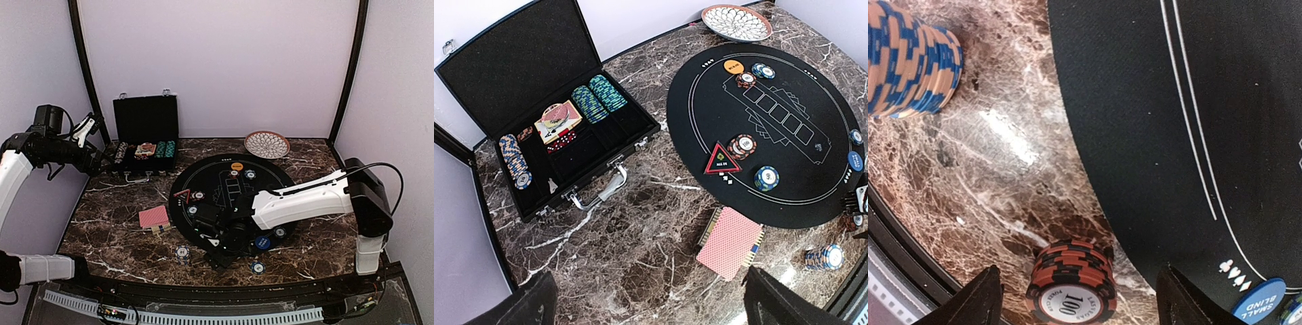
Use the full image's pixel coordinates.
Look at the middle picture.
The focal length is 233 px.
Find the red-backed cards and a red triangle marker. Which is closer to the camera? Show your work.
Red-backed cards: at (730, 242), depth ≈ 30.9 cm
Red triangle marker: at (724, 159), depth ≈ 39.6 cm
Depths: 30.9 < 39.6
Answer: red-backed cards
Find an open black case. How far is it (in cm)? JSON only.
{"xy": [549, 128], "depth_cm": 43.2}
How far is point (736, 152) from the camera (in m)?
0.392
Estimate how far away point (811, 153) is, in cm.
38.7
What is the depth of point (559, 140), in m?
0.427
